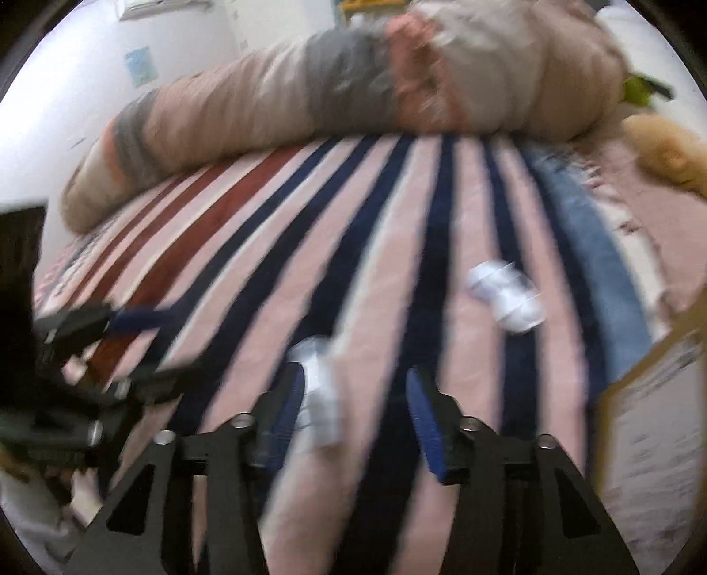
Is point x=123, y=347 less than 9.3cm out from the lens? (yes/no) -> No
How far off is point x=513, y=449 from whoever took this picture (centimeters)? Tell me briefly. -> That's 6.6cm.
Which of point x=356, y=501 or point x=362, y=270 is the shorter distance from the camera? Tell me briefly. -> Point x=356, y=501, it seems.
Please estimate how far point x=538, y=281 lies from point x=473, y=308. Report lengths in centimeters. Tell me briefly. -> The distance is about 6.6cm.
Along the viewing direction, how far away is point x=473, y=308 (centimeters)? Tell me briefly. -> That's 17.3cm.
